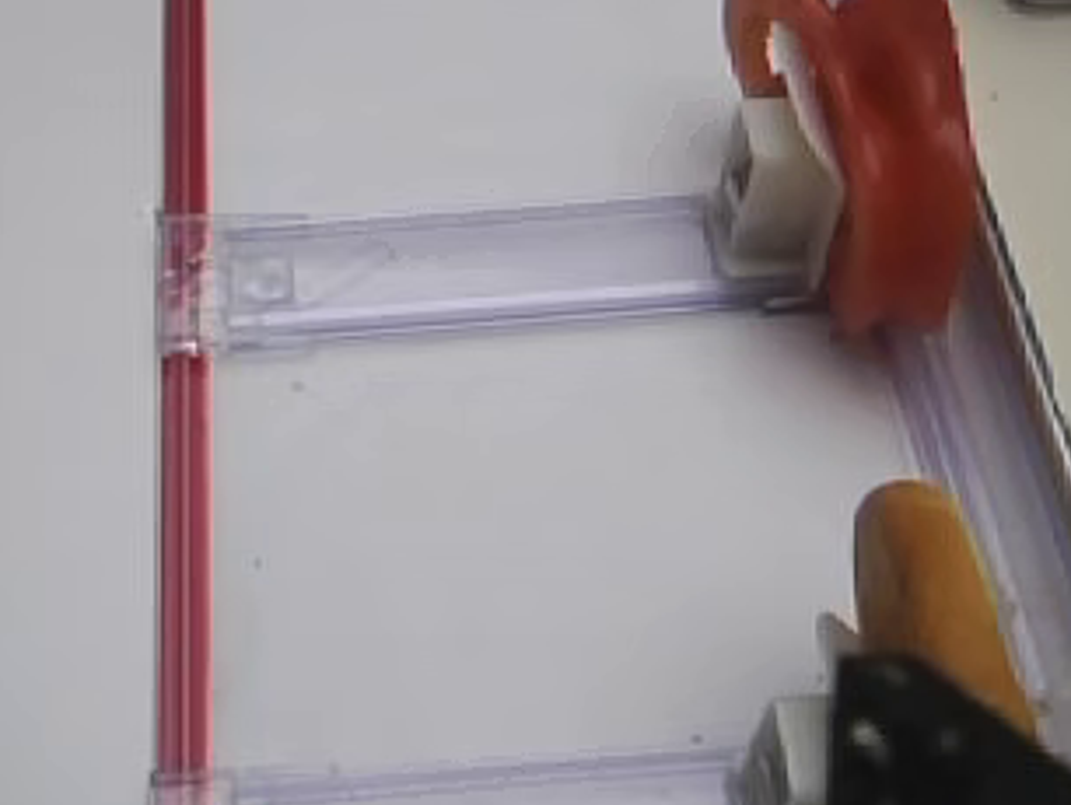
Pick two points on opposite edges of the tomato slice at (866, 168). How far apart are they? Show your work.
True size ≈ 7.2 cm
Opposite edges: (835, 7), (898, 326)
Apparent size = √((898 - 835)² + (326 - 7)²) = 325 px
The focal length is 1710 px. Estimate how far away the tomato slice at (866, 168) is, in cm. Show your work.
Distance from the camera = focal length × true size / apparent size = 1710 × 7.2 / 325 = 37.9 cm
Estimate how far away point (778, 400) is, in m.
0.386
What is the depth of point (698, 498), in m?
0.373
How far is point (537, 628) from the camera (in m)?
0.357
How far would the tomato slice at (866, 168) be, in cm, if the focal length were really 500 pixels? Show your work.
Distance from the camera = focal length × true size / apparent size = 500 × 7.2 / 325 = 11.1 cm
